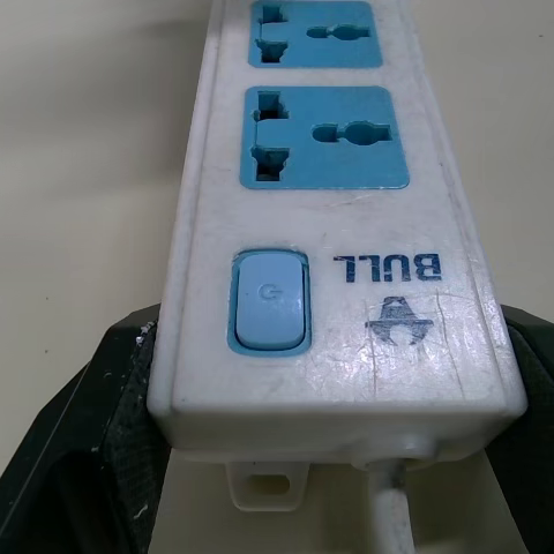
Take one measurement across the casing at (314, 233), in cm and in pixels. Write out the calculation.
True size: about 5.4 cm
Opposite edges: (174, 233), (476, 233)
Size in the image = 476 - 174 = 302 px
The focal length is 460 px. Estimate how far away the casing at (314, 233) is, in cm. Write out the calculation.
Distance from the camera = focal length * true size / size in the image = 460 * 5.4 / 302 = 8.2 cm
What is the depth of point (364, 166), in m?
0.089
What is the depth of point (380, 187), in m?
0.085
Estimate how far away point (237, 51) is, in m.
0.111
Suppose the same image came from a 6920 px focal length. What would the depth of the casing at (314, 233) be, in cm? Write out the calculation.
Distance from the camera = focal length * true size / size in the image = 6920 * 5.4 / 302 = 123.7 cm
